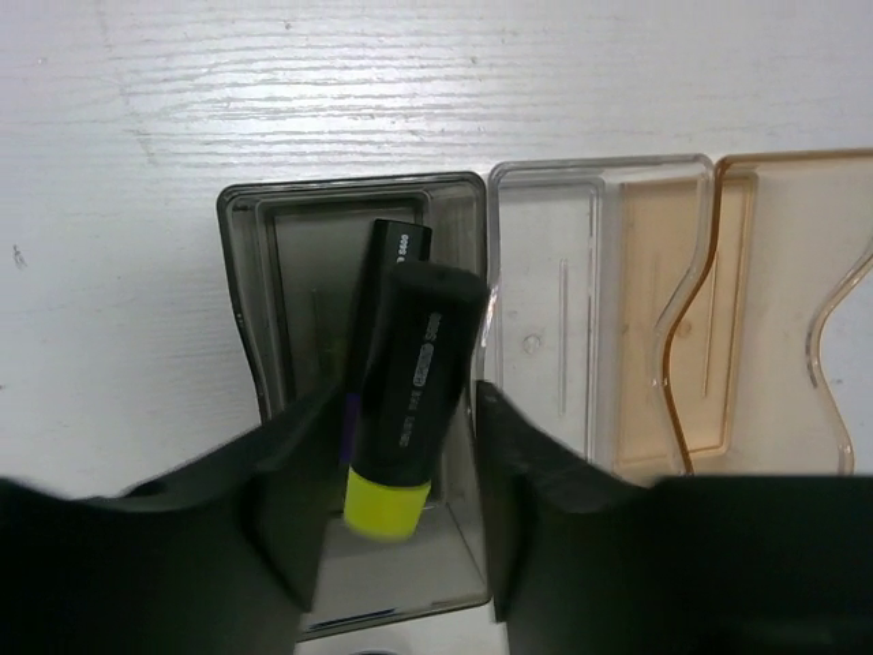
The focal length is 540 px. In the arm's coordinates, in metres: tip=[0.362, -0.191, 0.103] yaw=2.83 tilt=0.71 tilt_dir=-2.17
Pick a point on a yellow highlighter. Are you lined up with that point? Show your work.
Yellow highlighter: pixel (434, 303)
Where the gripper would land if lowered straight down: (406, 392)
Offset right in the picture ≈ 0.004 m
Offset up in the picture ≈ 0.027 m
Picture right, in the arm's axes = (cos(yaw), sin(yaw)) = (cos(2.83), sin(2.83)) = (-0.952, 0.307)
Picture up, in the arm's axes = (-sin(yaw), cos(yaw)) = (-0.307, -0.952)
Move = offset right × picture right + offset up × picture up = 0.004 × (-0.952, 0.307) + 0.027 × (-0.307, -0.952) = (-0.012, -0.024) m
Target = tip + move = (0.362, -0.191) + (-0.012, -0.024) = (0.350, -0.215) m
Length of the move = √((-0.012)² + (-0.024)²) = 0.027 m
Lined up (within 0.02 m)? 0.027 ≥ 0.02, so no
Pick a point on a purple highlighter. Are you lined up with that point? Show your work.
Purple highlighter: pixel (396, 242)
Where the gripper would land if lowered straight down: (406, 392)
Offset right in the picture ≈ 0.012 m
Offset up in the picture ≈ 0.038 m
Picture right, in the arm's axes = (cos(yaw), sin(yaw)) = (cos(2.83), sin(2.83)) = (-0.952, 0.307)
Picture up, in the arm's axes = (-sin(yaw), cos(yaw)) = (-0.307, -0.952)
Move = offset right × picture right + offset up × picture up = 0.012 × (-0.952, 0.307) + 0.038 × (-0.307, -0.952) = (-0.023, -0.032) m
Target = tip + move = (0.362, -0.191) + (-0.023, -0.032) = (0.339, -0.223) m
Length of the move = √((-0.023)² + (-0.032)²) = 0.039 m
Lined up (within 0.02 m)? 0.039 ≥ 0.02, so no
